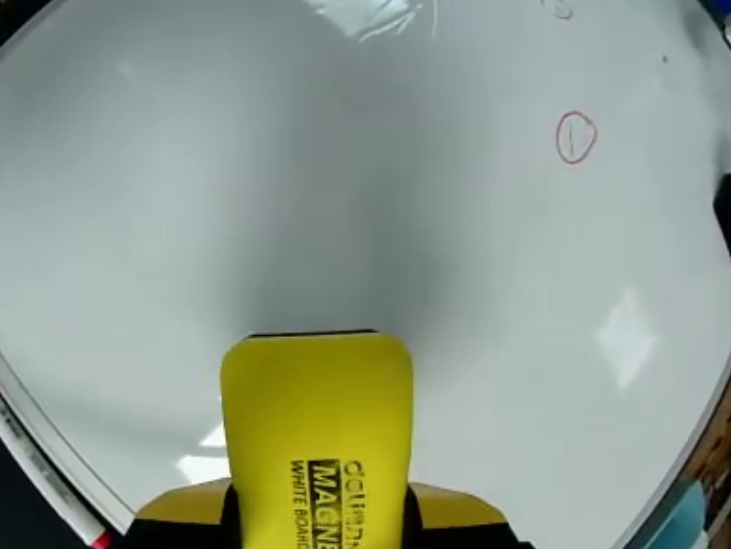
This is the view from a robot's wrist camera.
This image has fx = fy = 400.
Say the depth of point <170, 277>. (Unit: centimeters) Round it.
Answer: About 17 cm
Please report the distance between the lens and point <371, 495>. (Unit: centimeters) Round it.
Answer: About 9 cm
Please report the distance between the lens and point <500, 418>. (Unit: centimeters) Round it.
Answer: About 19 cm
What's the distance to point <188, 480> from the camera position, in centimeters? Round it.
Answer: About 16 cm
